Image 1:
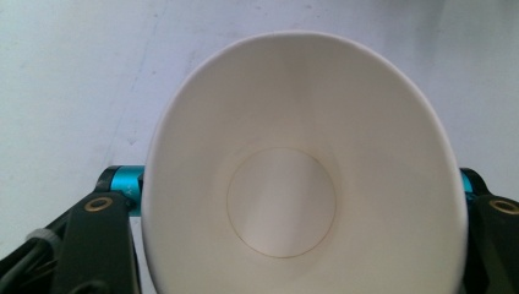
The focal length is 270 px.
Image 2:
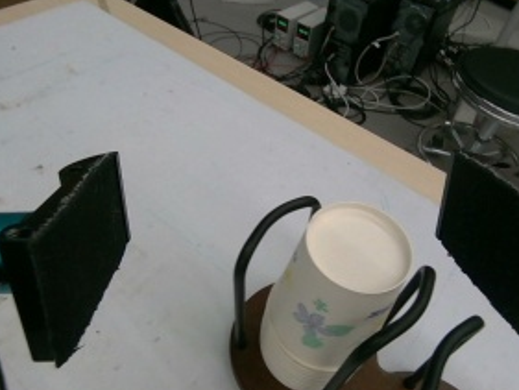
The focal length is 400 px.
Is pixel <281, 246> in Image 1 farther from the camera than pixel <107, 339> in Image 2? No
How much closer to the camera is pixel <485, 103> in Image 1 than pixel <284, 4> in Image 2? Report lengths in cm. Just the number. 207.9
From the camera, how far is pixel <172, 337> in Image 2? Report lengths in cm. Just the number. 29.8
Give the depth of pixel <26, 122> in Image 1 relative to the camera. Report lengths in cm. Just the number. 18.4
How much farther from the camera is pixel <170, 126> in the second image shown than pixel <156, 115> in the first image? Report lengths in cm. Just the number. 27.3
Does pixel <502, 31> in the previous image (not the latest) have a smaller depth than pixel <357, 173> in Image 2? Yes
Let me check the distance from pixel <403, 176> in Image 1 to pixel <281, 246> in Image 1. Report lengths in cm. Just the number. 6.1
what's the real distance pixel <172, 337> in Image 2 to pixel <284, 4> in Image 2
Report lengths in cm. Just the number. 229.1
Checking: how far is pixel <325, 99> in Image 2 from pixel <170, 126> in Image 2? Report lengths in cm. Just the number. 126.4
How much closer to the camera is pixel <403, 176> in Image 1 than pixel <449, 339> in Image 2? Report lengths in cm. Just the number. 9.5
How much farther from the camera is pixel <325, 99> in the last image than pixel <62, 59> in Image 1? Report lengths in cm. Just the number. 142.7
